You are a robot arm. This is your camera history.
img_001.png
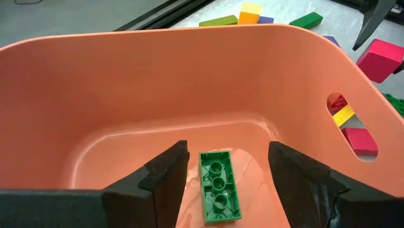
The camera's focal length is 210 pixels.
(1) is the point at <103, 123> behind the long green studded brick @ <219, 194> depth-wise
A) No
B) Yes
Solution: B) Yes
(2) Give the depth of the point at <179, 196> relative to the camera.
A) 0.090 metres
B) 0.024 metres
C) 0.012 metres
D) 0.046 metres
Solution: A) 0.090 metres
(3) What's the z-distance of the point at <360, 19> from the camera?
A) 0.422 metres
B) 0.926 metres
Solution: A) 0.422 metres
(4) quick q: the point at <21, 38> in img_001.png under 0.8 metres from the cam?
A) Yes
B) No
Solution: B) No
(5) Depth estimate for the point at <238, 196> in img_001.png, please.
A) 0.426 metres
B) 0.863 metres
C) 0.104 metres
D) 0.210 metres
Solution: D) 0.210 metres
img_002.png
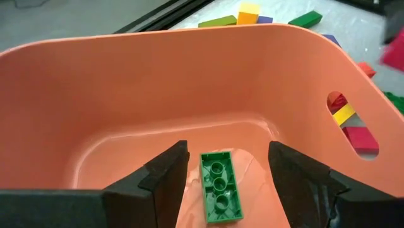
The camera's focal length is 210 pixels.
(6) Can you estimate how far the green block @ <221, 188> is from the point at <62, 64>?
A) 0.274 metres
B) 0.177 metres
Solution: B) 0.177 metres
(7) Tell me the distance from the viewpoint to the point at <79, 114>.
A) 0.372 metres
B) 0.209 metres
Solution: B) 0.209 metres
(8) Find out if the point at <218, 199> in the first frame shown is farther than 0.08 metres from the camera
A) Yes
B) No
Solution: A) Yes
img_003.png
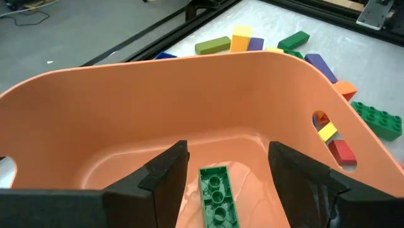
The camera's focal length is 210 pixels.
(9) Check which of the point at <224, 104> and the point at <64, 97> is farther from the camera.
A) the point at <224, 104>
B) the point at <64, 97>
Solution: A) the point at <224, 104>
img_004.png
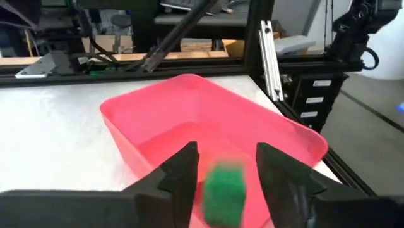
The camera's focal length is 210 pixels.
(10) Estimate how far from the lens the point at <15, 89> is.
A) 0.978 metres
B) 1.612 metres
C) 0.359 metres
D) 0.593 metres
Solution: C) 0.359 metres
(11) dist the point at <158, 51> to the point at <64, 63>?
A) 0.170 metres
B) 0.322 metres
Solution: A) 0.170 metres
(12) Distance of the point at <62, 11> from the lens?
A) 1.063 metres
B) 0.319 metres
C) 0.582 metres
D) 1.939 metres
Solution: B) 0.319 metres
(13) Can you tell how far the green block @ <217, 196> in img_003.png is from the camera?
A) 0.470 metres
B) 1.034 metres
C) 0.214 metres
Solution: C) 0.214 metres
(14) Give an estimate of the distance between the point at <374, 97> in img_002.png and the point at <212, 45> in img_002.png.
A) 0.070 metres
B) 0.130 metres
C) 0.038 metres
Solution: B) 0.130 metres
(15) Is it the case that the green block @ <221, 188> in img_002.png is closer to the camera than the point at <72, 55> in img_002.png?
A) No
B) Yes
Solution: A) No
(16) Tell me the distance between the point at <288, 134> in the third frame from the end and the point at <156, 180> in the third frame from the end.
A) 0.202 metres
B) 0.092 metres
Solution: A) 0.202 metres
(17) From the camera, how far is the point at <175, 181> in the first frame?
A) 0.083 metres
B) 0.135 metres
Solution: A) 0.083 metres
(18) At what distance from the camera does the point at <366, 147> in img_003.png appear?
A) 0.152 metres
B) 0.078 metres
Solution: A) 0.152 metres
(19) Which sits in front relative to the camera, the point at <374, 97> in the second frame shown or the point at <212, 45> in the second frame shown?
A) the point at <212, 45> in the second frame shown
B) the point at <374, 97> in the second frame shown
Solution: B) the point at <374, 97> in the second frame shown
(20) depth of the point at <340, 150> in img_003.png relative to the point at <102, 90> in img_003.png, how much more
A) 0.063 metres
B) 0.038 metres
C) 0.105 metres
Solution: A) 0.063 metres
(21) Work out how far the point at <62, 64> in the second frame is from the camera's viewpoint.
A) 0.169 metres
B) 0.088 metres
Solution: A) 0.169 metres
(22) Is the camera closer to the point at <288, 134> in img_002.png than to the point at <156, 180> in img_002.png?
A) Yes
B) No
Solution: B) No
